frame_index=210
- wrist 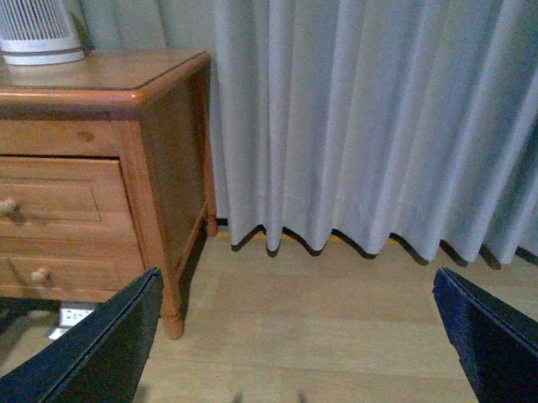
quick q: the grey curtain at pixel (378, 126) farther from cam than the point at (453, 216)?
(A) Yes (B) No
(B) No
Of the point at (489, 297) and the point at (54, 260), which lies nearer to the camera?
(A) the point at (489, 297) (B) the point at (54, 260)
(A) the point at (489, 297)
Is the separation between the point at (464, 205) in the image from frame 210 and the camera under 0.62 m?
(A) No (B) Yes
(A) No
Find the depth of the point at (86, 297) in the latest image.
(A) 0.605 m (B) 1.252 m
(A) 0.605 m
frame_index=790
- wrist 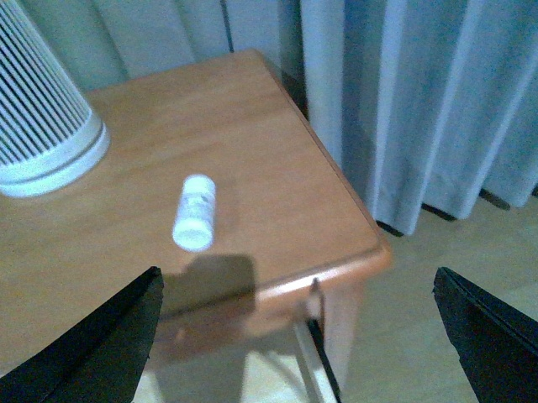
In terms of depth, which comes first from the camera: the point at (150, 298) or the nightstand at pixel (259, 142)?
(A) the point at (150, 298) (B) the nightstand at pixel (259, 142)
(A) the point at (150, 298)
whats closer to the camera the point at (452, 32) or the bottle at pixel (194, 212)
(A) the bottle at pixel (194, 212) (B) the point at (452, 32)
(A) the bottle at pixel (194, 212)
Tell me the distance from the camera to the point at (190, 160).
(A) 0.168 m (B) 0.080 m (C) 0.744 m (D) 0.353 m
(D) 0.353 m
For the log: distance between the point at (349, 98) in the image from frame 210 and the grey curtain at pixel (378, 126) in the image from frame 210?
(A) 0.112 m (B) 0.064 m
(A) 0.112 m
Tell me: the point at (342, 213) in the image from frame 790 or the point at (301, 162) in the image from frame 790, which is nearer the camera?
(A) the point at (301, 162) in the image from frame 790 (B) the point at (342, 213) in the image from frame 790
(B) the point at (342, 213) in the image from frame 790
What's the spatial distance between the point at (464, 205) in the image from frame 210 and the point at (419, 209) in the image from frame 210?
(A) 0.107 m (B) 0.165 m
(A) 0.107 m
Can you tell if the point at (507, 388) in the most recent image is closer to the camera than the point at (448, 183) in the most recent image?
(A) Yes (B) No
(A) Yes
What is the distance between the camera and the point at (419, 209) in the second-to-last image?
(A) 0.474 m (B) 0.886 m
(B) 0.886 m
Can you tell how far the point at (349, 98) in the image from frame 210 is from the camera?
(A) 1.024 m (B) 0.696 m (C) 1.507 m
(B) 0.696 m
